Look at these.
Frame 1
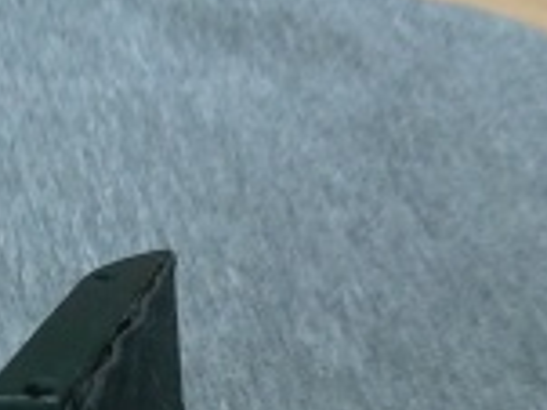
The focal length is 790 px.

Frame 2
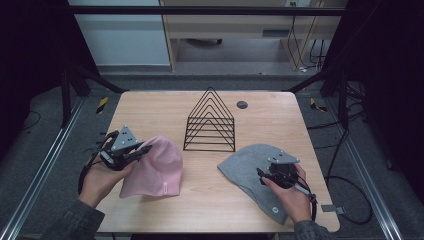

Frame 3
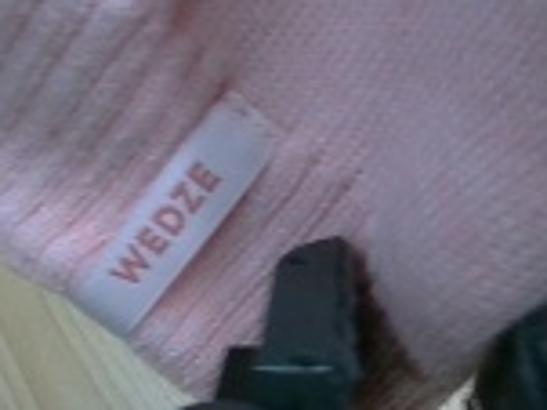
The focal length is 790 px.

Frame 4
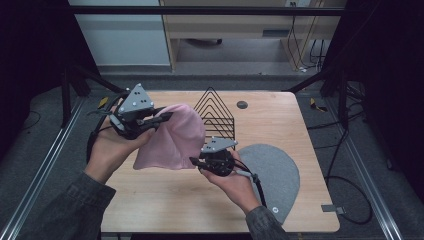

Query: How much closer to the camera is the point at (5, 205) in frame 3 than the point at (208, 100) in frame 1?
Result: 1.5 inches
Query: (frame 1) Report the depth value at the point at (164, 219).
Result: 6.4 inches
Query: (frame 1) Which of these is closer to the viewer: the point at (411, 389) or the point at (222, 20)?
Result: the point at (411, 389)
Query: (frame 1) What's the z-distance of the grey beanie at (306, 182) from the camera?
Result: 6.6 inches
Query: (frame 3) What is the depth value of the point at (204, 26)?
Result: 5.7 inches
